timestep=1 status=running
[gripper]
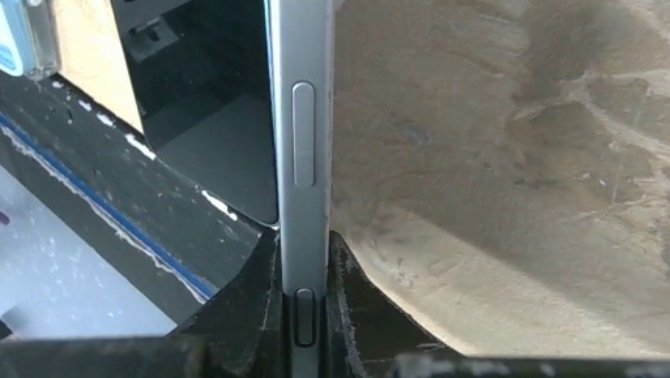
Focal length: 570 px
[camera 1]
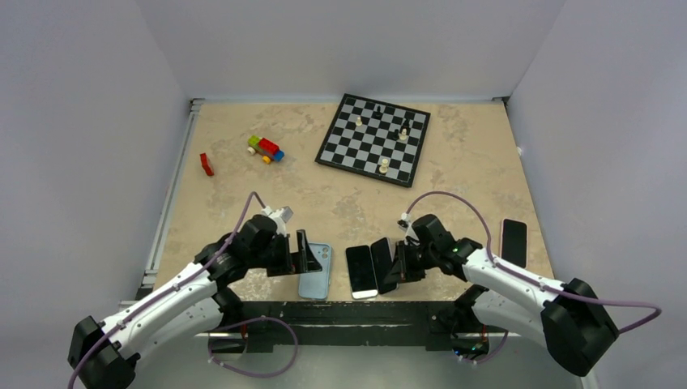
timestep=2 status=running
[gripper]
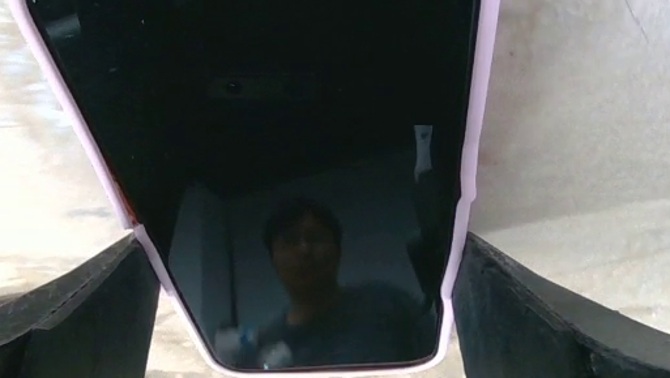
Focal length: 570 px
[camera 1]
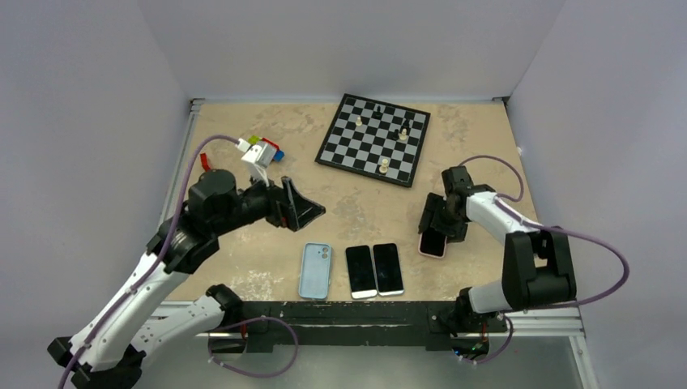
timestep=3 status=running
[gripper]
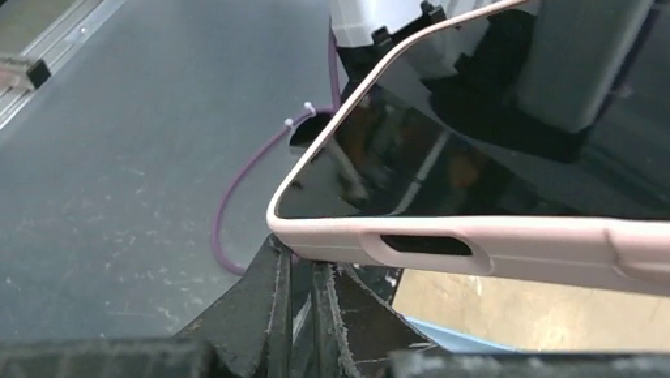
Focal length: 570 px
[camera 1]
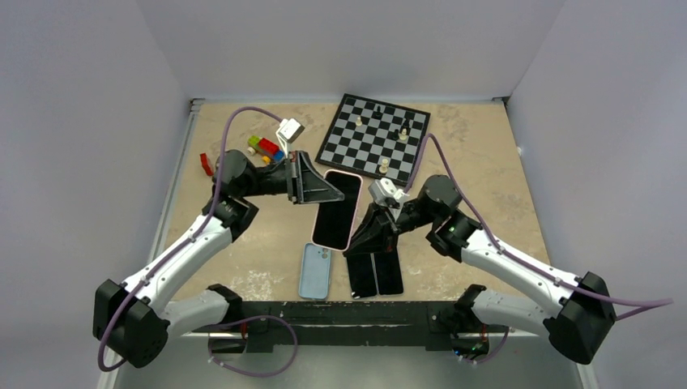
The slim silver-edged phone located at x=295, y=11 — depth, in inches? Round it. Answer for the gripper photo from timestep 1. 3 inches, roughly.
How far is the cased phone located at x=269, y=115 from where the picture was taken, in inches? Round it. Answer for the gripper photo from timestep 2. I'd estimate 4 inches.
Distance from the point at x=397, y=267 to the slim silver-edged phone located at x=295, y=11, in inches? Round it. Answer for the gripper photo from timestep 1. I'd say 4 inches.
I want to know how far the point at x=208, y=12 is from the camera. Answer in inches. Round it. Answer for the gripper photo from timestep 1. The point at x=208, y=12 sits about 6 inches away.
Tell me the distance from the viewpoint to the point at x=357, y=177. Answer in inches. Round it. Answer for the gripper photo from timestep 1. 6 inches or so.
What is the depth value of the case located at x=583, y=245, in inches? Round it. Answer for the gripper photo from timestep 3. It's about 3 inches away.
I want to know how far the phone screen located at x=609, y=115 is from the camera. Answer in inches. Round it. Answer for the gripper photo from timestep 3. 3 inches.
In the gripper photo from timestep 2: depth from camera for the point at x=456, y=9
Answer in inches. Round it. Somewhere near 3 inches.
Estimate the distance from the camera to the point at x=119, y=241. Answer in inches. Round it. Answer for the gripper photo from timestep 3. I'd say 20 inches.
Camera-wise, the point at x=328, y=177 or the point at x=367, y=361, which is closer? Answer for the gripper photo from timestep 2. It looks like the point at x=328, y=177 is nearer.
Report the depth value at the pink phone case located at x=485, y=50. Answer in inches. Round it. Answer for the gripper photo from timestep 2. I'd estimate 4 inches.
